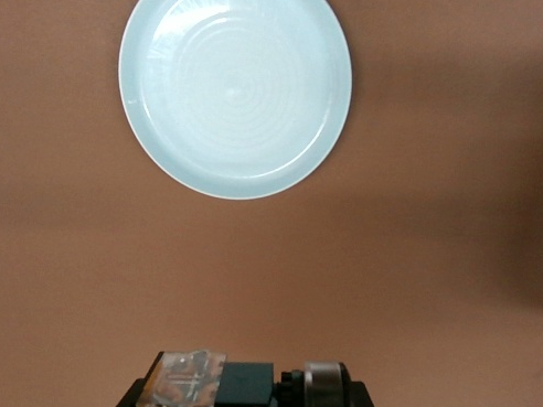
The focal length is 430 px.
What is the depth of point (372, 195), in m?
0.39
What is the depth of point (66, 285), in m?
0.45
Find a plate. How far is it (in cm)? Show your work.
Position in the image: (234, 68)
Edge pixels: (120, 90), (350, 90)
Size in pixels = 350 - 120 = 230 px
True size: about 18.4 cm
Depth = focal length * true size / size in pixels = 430 * 18.4 / 230 = 34.4 cm
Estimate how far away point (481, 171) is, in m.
0.38
